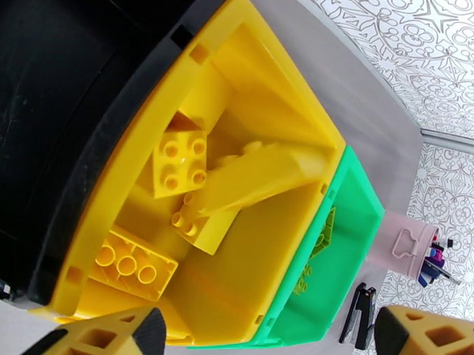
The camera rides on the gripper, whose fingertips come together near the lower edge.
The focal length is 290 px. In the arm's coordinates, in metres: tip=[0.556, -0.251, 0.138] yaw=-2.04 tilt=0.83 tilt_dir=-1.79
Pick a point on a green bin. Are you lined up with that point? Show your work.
Green bin: pixel (356, 212)
Going straight down, the gripper lands at: (140, 238)
Gap right in the picture ≈ 0.177 m
Gap up in the picture ≈ -0.021 m, ignoring height (the point only appears above the landing spot because of the viewpoint)
Picture right, in the arm's axes = (cos(yaw), sin(yaw)) = (cos(-2.04), sin(-2.04)) = (-0.452, -0.892)
Picture up, in the arm's axes = (-sin(yaw), cos(yaw)) = (0.892, -0.452)
Move = gap right × picture right + gap up × picture up = 0.177 × (-0.452, -0.892) + (-0.021) × (0.892, -0.452) = (-0.099, -0.148) m
Target = tip + move = (0.556, -0.251) + (-0.099, -0.148) = (0.457, -0.399) m
Distance to move = √((-0.099)² + (-0.148)²) = 0.178 m
Lined up (within 0.02 m)? 0.178 ≥ 0.02, so no
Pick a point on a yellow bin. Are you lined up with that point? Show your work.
Yellow bin: pixel (279, 94)
Going straight down, the gripper lands at: (140, 238)
Gap right in the picture ≈ 0.061 m
Gap up in the picture ≈ 0.076 m
Picture right, in the arm's axes = (cos(yaw), sin(yaw)) = (cos(-2.04), sin(-2.04)) = (-0.452, -0.892)
Picture up, in the arm's axes = (-sin(yaw), cos(yaw)) = (0.892, -0.452)
Move = gap right × picture right + gap up × picture up = 0.061 × (-0.452, -0.892) + 0.076 × (0.892, -0.452) = (0.040, -0.089) m
Target = tip + move = (0.556, -0.251) + (0.040, -0.089) = (0.596, -0.340) m
Distance to move = √(0.040² + (-0.089)²) = 0.098 m
Lined up (within 0.02 m)? 0.098 ≥ 0.02, so no
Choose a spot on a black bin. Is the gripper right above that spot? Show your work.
Black bin: pixel (43, 87)
Going straight down, the gripper lands at: (140, 238)
Gap right in the picture ≈ -0.044 m
Gap up in the picture ≈ 0.089 m
Picture right, in the arm's axes = (cos(yaw), sin(yaw)) = (cos(-2.04), sin(-2.04)) = (-0.452, -0.892)
Picture up, in the arm's axes = (-sin(yaw), cos(yaw)) = (0.892, -0.452)
Move = gap right × picture right + gap up × picture up = -0.044 × (-0.452, -0.892) + 0.089 × (0.892, -0.452) = (0.099, -0.001) m
Target = tip + move = (0.556, -0.251) + (0.099, -0.001) = (0.655, -0.252) m
Distance to move = √(0.099² + (-0.001)²) = 0.099 m
Lined up (within 0.02 m)? 0.099 ≥ 0.02, so no
